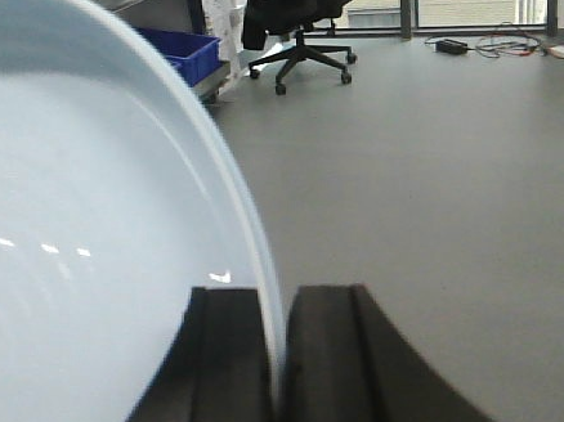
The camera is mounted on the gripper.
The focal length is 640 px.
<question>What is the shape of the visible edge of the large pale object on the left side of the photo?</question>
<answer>The visible edge is a smooth, rounded curve.</answer>
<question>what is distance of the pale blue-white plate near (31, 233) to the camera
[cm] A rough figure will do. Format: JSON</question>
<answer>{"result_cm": 17}</answer>
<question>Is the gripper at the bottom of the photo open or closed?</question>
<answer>It appears to be closed.</answer>
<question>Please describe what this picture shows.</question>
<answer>The picture shows a large, pale, curved object close to the camera on the left, dark gripper fingers at the bottom, and a grey floor extending towards an office chair, a blue container and some cables in the background.</answer>
